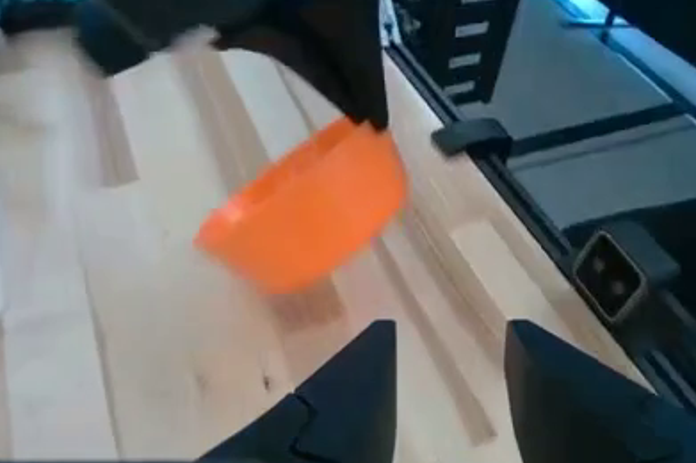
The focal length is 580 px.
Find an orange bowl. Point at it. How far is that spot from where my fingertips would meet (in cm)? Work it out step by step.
Where the fingertips would meet: at (456, 350), depth ~ 11.0 cm
Orange bowl: at (314, 209), depth ~ 25.4 cm
Ahead = object depth - fingertip depth = 25.4 - 11.0 = 14.4 cm
Right of the fingertips ~ -4.9 cm
Down from the fingertips ~ -3.7 cm
Straight-line distance = sqrt(ahead**2 + right**2 + down**2) = sqrt(14.4**2 + (-4.9)**2 + (-3.7)**2) = 15.7 cm
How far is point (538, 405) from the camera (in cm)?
8.8
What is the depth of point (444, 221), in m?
0.398
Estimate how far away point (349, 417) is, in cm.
6.8
